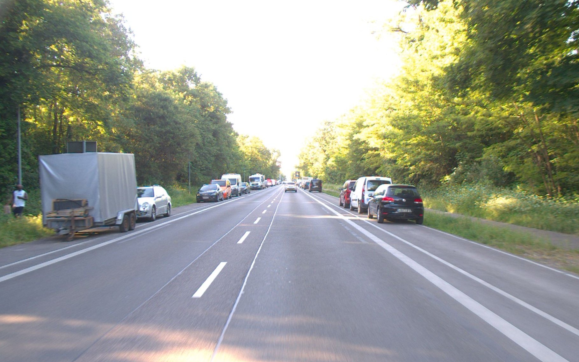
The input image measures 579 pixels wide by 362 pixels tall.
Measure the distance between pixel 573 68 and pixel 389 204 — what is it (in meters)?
7.61

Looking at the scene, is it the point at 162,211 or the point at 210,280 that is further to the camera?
the point at 162,211

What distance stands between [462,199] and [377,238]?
1525 centimetres

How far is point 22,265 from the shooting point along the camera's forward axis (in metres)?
10.3

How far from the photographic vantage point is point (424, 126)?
42.0 m

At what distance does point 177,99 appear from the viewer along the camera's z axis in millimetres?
63756

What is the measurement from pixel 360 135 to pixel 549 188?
32.9 m

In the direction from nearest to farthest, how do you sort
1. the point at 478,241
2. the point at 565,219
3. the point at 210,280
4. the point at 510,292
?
the point at 510,292, the point at 210,280, the point at 478,241, the point at 565,219

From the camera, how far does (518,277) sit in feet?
27.6

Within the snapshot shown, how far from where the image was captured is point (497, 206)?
22138 mm

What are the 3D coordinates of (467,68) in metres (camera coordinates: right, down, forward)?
(6.12, -3.69, 17.55)

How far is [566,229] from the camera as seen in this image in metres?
16.5

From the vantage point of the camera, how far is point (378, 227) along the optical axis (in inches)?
666

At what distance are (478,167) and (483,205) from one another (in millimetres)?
6885

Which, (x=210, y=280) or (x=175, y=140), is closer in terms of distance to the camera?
(x=210, y=280)

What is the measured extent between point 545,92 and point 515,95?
2.25m

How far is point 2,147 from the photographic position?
2331cm

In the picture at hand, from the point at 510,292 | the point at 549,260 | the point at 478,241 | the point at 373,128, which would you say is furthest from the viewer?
the point at 373,128

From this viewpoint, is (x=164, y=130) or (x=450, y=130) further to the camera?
(x=164, y=130)

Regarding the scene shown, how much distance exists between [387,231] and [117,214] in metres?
8.55

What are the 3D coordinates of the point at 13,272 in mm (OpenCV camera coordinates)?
(-5014, 1584, 9457)

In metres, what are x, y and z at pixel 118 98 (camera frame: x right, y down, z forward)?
(-9.09, -4.18, 27.48)

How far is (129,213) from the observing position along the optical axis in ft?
58.3
